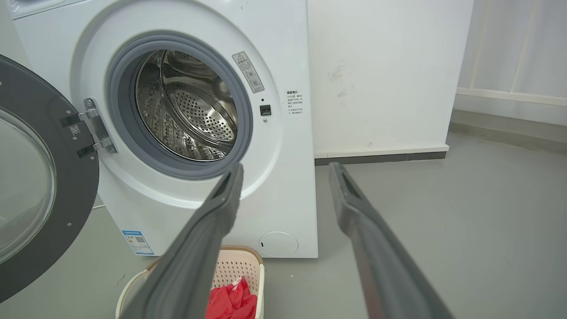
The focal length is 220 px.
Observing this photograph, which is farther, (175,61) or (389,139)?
(389,139)

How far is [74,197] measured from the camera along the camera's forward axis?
475mm

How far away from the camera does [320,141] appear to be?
1.122m

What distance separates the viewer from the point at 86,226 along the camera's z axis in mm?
952

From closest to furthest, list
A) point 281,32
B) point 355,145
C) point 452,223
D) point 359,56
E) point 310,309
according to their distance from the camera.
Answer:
1. point 281,32
2. point 310,309
3. point 452,223
4. point 359,56
5. point 355,145

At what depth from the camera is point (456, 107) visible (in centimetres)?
142.7

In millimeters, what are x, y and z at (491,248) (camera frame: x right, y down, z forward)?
(640, 280, 640)

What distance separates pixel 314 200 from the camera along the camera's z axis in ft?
1.826

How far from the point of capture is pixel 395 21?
2.833 ft

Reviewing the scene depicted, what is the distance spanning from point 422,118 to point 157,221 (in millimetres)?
1158

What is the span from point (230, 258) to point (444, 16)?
116.3 centimetres

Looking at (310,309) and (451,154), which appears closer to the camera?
(310,309)

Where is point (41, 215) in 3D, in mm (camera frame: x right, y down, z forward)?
(-476, 116, 418)

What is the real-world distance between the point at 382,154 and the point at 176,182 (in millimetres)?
956

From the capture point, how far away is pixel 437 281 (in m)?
0.570

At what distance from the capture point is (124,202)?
24.43 inches

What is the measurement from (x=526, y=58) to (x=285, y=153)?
1.518 m

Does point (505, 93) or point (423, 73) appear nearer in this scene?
point (423, 73)

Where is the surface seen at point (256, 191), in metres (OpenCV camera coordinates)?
(-0.063, 0.086, 0.557)

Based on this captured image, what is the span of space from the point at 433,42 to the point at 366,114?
382mm

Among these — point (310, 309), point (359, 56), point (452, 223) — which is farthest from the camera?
point (359, 56)

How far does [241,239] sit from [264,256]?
97 millimetres

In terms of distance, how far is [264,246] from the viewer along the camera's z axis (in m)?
0.653
